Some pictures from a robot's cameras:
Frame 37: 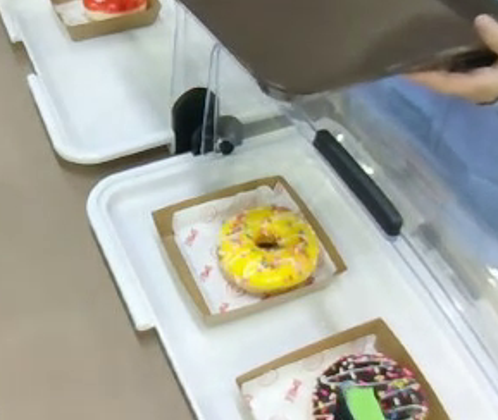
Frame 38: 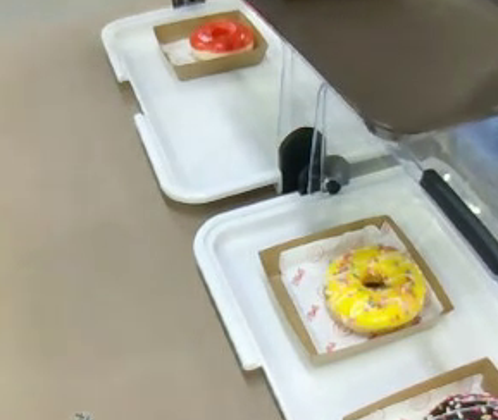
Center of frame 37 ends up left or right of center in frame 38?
Right.
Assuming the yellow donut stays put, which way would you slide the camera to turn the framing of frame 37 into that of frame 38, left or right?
Left.
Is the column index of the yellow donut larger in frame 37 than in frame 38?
No.
